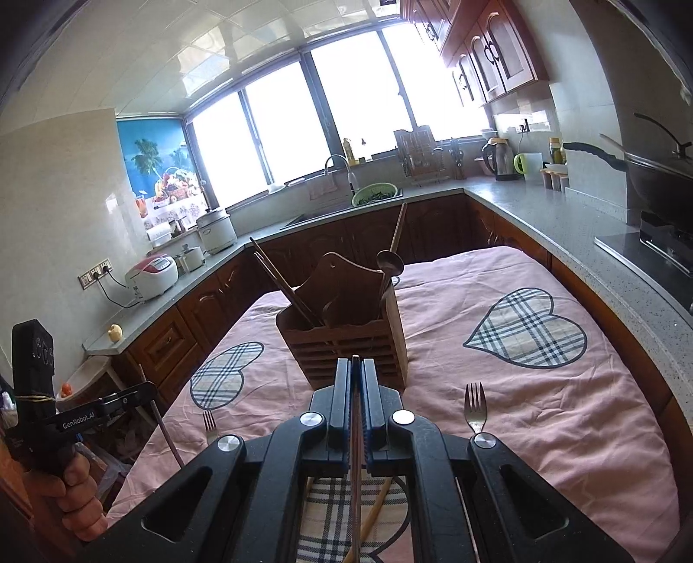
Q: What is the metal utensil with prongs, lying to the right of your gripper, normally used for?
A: It is a fork, normally used for picking up food and eating it.
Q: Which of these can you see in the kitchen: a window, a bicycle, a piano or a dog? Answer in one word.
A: Window
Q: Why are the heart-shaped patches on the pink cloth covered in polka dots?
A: The heart-shaped patches aren't polka-dotted; they have a plaid pattern.
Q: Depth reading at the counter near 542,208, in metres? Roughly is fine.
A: 0.7 m
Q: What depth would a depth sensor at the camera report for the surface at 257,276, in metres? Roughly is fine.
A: 1.8 m
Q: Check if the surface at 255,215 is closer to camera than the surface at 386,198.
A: no
